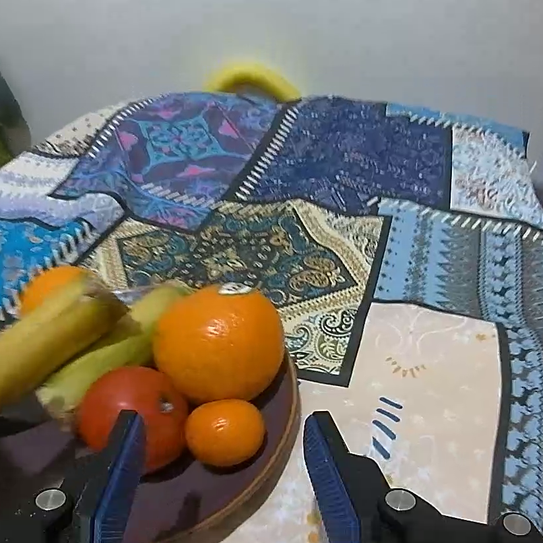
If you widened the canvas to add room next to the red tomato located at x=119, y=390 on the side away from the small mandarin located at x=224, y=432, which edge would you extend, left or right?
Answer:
Left
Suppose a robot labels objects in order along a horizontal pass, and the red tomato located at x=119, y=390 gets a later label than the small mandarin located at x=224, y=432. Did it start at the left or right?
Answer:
Right
